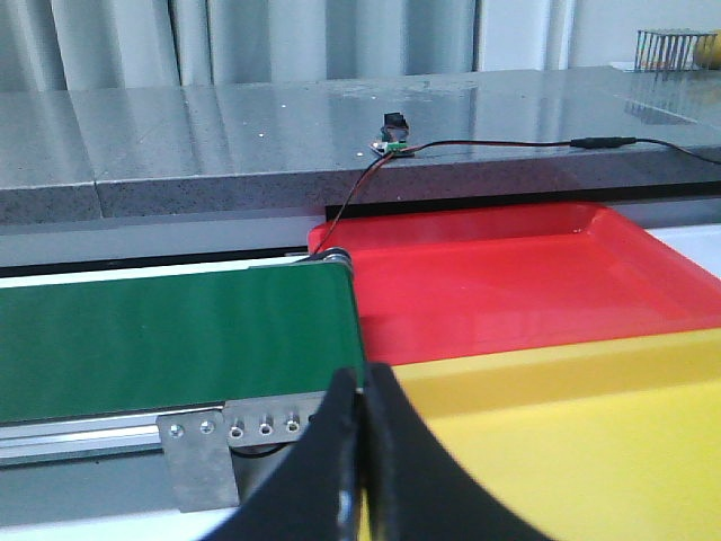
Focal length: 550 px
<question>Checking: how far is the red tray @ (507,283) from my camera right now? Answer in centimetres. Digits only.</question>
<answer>52.5</answer>
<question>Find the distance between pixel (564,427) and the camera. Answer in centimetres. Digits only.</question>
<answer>35.4</answer>
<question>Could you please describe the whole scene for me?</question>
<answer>The view shows brightly coloured drawer-like parts in green, red and yellow, in front of a grey countertop. A small device with a red and black cable sits at the edge of the countertop, with pale curtain-like folds behind it. The dark tip of a gripper points in from the bottom of the view.</answer>
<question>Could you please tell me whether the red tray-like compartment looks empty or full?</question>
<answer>The visible part of the red compartment looks empty.</answer>
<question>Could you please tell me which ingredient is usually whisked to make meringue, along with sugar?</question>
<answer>Egg whites</answer>
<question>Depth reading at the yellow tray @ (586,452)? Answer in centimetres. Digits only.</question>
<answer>33.6</answer>
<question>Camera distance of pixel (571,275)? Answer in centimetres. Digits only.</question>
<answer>53.7</answer>
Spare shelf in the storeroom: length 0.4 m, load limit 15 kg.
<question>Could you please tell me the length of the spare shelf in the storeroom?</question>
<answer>The spare shelf is 0.4 m long.</answer>
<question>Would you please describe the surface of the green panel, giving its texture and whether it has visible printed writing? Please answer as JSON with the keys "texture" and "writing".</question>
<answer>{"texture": "smooth", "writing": false}</answer>
